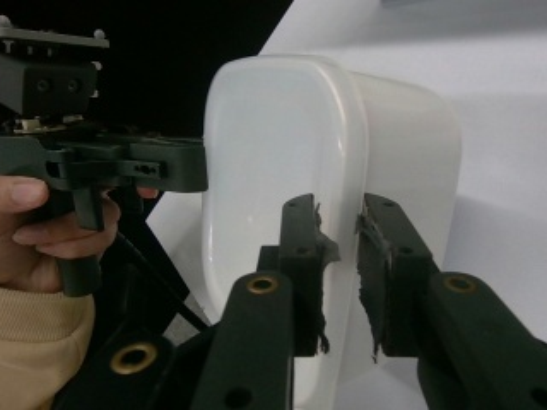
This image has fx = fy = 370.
lens-to-spot at pixel (488, 253) distance:
6 inches
nearest pick (the spot at pixel (310, 301), the spot at pixel (486, 152)):
the spot at pixel (310, 301)
the spot at pixel (199, 274) vs the spot at pixel (469, 313) farther:
the spot at pixel (199, 274)
the spot at pixel (45, 298) depth (from camera):
11 inches
